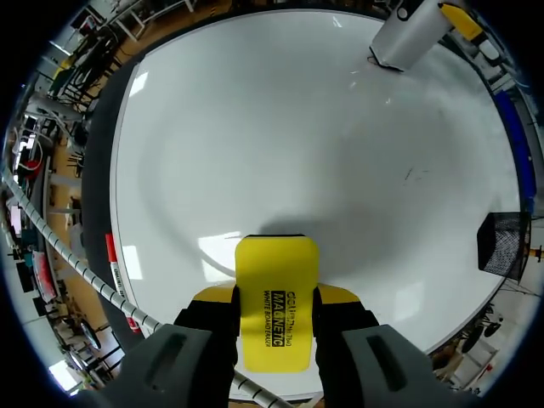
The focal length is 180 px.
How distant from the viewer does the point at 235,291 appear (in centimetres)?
8.9

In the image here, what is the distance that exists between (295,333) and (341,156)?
0.458 feet

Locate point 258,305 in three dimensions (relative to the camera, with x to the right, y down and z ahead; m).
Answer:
(-0.010, 0.055, 0.090)

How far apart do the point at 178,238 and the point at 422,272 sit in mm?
250

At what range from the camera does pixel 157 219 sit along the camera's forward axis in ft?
0.498

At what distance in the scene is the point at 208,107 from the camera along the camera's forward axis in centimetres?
15.4

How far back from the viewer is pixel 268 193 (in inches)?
5.76

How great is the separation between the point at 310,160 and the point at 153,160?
16.2cm

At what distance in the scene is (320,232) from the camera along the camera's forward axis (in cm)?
14.3

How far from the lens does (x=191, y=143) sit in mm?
153

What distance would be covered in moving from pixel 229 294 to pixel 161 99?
9.07 inches

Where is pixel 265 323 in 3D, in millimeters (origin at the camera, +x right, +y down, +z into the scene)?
(-6, 67, 89)

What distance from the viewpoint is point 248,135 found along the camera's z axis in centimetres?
15.0

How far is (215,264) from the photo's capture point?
0.147 metres

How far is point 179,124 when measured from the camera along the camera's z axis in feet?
0.509

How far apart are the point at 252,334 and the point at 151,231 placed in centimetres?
14.1

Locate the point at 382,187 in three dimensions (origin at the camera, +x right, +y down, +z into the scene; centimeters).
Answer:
(9.5, -1.9, 14.1)

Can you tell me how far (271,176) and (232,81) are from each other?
0.119m
